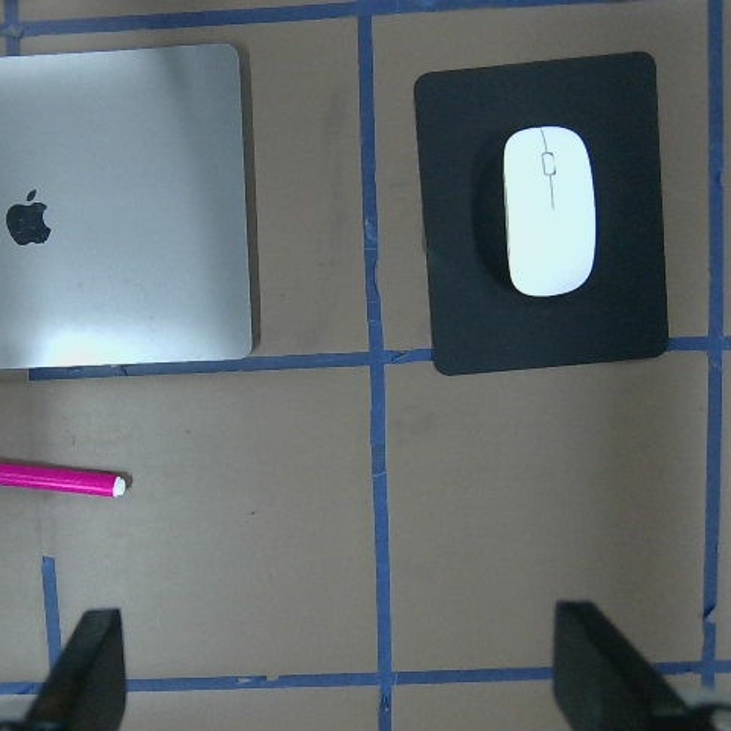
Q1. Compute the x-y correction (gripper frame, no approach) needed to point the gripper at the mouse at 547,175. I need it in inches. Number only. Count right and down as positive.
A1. [+6.2, -5.9]

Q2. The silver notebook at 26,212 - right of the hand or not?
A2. no

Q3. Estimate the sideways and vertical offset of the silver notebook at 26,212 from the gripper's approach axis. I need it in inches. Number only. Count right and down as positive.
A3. [-7.4, -5.1]

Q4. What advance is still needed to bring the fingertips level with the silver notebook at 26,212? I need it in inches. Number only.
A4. 13.2

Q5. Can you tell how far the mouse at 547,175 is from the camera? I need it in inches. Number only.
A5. 18.1

